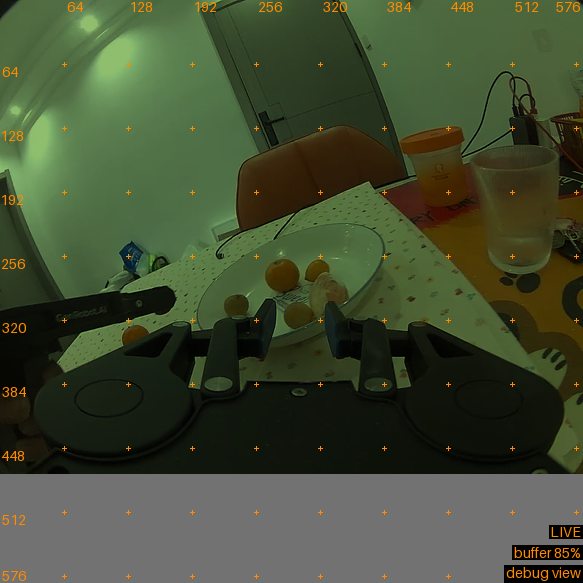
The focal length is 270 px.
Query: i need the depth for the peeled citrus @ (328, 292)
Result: Its depth is about 23.5 cm.
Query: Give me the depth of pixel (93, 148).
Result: About 162.7 cm from the camera.
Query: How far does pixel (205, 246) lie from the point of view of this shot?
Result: About 186.3 cm.
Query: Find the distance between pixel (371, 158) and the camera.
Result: Its depth is about 72.6 cm.
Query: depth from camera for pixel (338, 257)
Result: About 31.9 cm.
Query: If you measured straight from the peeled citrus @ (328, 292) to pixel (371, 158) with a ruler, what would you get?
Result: Somewhere around 59.2 cm.
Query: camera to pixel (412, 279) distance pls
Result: It's roughly 24.4 cm from the lens.
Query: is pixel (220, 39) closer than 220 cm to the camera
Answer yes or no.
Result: yes
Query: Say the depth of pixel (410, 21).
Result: 78.4 cm.
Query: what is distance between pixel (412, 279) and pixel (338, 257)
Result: roughly 9.9 cm
